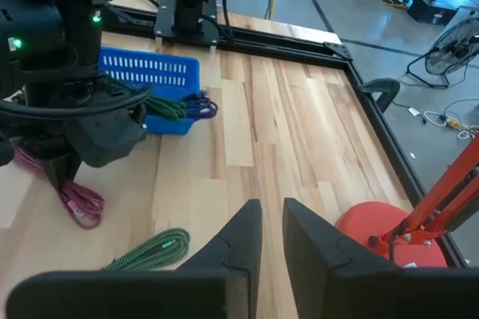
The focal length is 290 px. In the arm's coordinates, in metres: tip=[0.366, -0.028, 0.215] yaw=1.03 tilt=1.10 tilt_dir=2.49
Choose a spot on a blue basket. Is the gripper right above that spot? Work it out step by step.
Blue basket: pixel (139, 67)
Spot straight below the gripper: below the picture
Offset right in the picture ≈ -0.143 m
Offset up in the picture ≈ 0.341 m
Picture right, in the arm's axes = (cos(yaw), sin(yaw)) = (cos(1.03), sin(1.03)) = (0.515, 0.857)
Picture up, in the arm's axes = (-sin(yaw), cos(yaw)) = (-0.857, 0.515)
Move = offset right × picture right + offset up × picture up = -0.143 × (0.515, 0.857) + 0.341 × (-0.857, 0.515) = (-0.366, 0.053) m
New position = tip + move = (0.366, -0.028) + (-0.366, 0.053) = (0.000, 0.025) m
Length of the move = √((-0.366)² + 0.053²) = 0.370 m
Lined up (within 0.02 m)? 0.370 ≥ 0.02, so no
